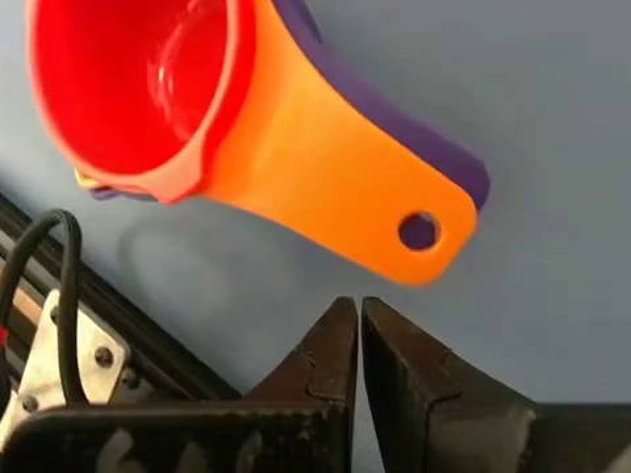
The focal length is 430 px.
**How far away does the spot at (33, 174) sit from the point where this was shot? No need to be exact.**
20 centimetres.

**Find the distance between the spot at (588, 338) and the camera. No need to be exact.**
13 centimetres.

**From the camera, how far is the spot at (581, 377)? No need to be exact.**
13 centimetres.

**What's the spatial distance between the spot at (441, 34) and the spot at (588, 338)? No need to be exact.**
10 centimetres.

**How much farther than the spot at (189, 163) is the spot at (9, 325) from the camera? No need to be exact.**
9 centimetres.

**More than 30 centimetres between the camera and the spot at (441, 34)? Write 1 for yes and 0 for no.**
0

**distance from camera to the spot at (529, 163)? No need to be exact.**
13 centimetres.

